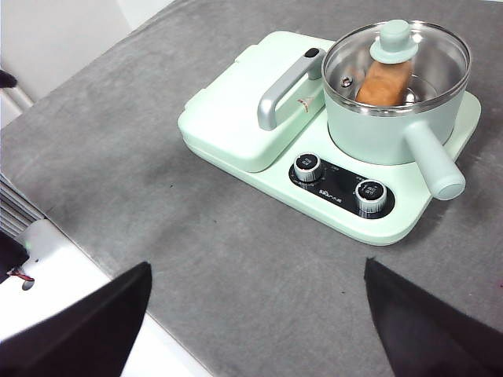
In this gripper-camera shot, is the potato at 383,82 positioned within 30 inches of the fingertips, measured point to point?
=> Yes
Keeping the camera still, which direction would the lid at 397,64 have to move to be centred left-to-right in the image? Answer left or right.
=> left
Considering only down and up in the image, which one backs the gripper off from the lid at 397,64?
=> down
